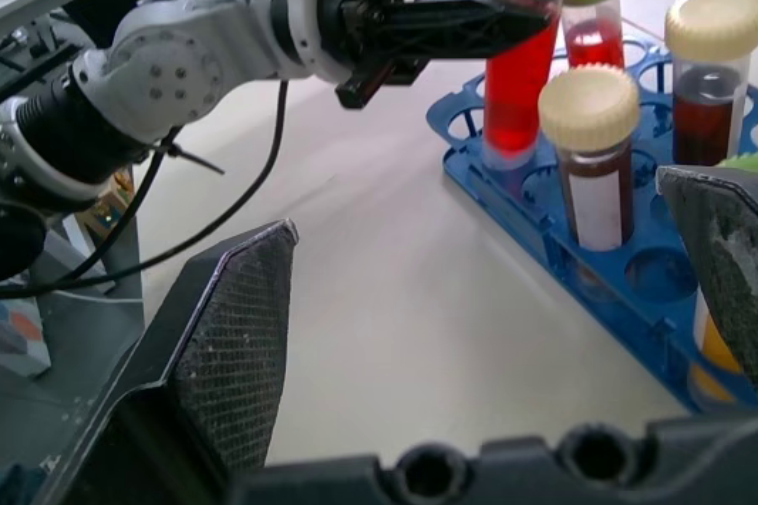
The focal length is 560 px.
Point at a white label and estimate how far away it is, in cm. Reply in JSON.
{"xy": [596, 195], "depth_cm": 21.2}
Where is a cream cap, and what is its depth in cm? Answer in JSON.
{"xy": [589, 103], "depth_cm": 19.2}
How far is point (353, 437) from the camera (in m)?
0.25
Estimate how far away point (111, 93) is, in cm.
27.5
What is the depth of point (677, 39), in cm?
21.3
